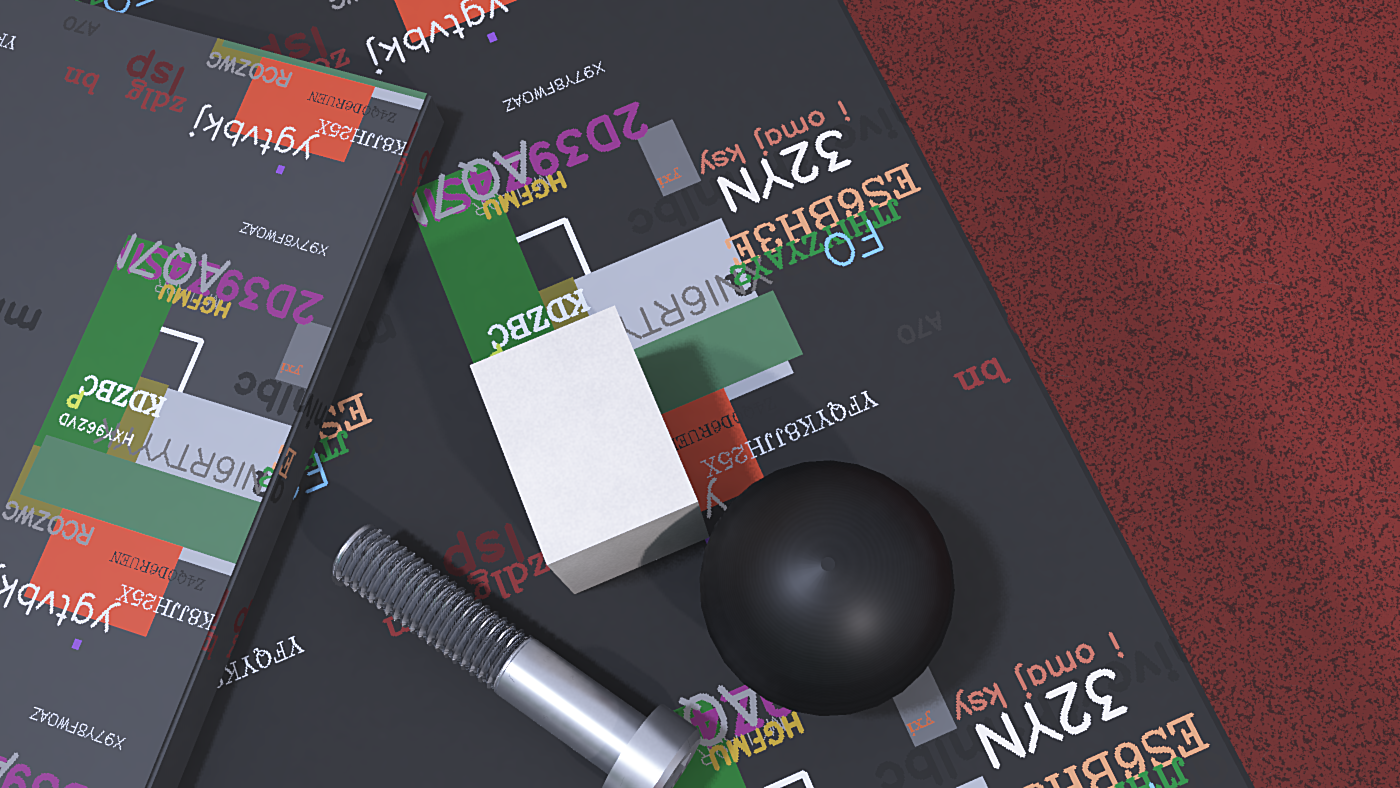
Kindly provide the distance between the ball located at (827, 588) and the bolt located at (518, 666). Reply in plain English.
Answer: That's roughly 8.0 centimetres.
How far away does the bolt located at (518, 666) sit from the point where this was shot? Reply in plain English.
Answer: Somewhere near 34.0 centimetres.
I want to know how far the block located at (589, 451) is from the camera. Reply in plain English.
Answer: About 33.2 centimetres from the camera.
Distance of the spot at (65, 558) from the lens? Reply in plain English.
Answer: Its depth is about 36.0 centimetres.
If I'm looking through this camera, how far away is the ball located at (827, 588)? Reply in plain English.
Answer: I'd estimate 30.4 centimetres.
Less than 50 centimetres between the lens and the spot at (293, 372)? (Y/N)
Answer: Y
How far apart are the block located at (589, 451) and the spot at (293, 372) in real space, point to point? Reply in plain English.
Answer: Best guess: 8.7 centimetres.
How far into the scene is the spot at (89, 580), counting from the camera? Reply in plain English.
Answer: About 35.8 centimetres.
